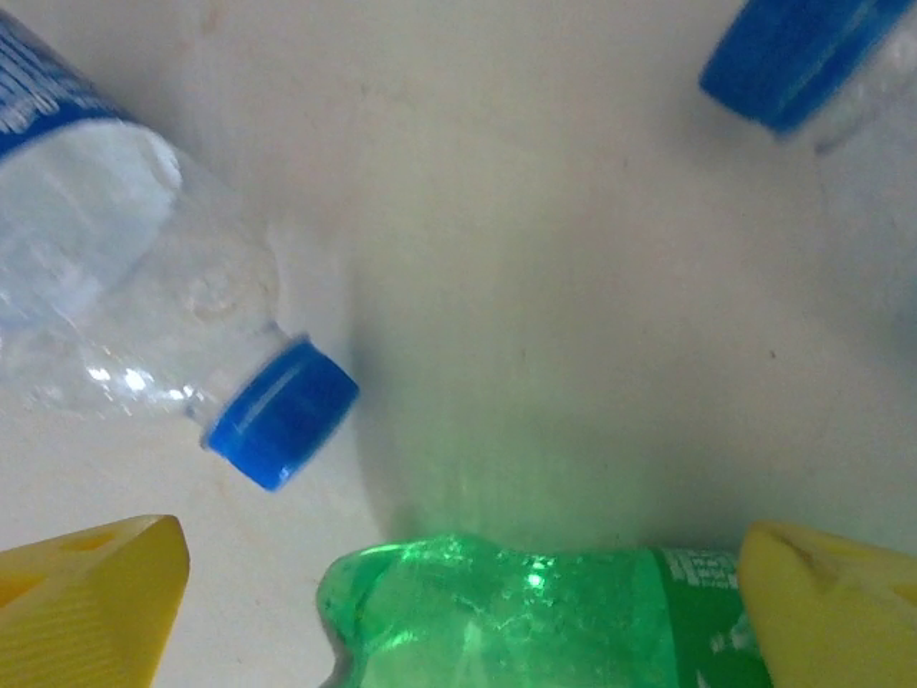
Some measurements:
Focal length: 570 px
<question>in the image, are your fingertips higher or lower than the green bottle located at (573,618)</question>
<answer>Higher</answer>
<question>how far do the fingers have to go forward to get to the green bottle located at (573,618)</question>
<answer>~0.7 cm</answer>
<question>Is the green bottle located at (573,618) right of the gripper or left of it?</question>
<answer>Right</answer>
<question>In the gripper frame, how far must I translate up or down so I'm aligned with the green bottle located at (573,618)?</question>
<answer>2.7 cm down</answer>
